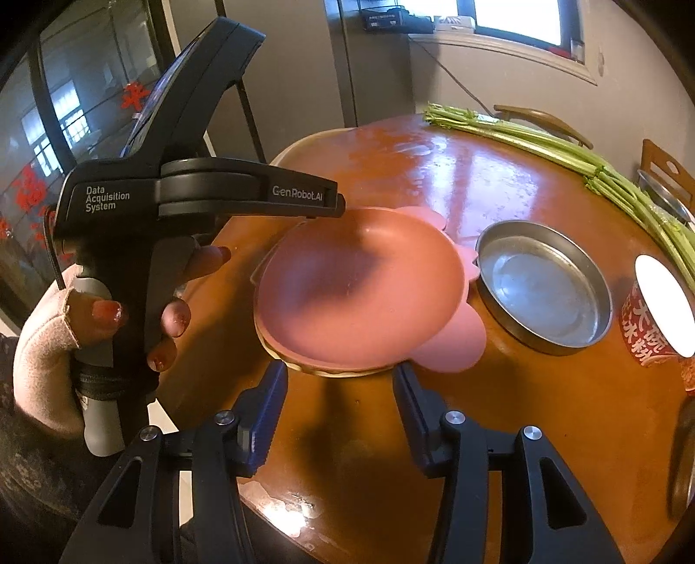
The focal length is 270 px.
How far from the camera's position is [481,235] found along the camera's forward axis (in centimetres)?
19.6

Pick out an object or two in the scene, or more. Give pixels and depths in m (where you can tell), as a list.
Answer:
- beige dish (304, 369)
- pink flower-shaped plate (456, 343)
- metal pan (543, 286): 0.181 m
- round terracotta plate (361, 286): 0.191 m

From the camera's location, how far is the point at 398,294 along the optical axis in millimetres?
183

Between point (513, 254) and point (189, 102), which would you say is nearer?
point (189, 102)

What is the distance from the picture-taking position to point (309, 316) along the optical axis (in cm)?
17.8

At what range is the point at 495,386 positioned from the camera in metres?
0.144

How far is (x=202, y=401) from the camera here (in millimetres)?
163

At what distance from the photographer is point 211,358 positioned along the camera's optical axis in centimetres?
18.5

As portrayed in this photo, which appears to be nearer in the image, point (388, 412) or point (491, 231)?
point (388, 412)

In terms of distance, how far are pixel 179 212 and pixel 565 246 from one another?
0.294m

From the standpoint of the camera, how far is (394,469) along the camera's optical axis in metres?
0.125

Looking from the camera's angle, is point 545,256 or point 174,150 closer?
point 174,150

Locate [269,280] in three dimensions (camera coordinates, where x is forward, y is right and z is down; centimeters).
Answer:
(18.2, -5.2, -1.1)

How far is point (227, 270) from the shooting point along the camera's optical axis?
9.55 inches

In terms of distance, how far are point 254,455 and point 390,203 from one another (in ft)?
0.881

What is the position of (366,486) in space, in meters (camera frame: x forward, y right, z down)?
(0.120, 0.013, 0.106)

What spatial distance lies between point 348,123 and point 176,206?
88.4 centimetres

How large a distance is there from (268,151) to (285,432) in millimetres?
1181
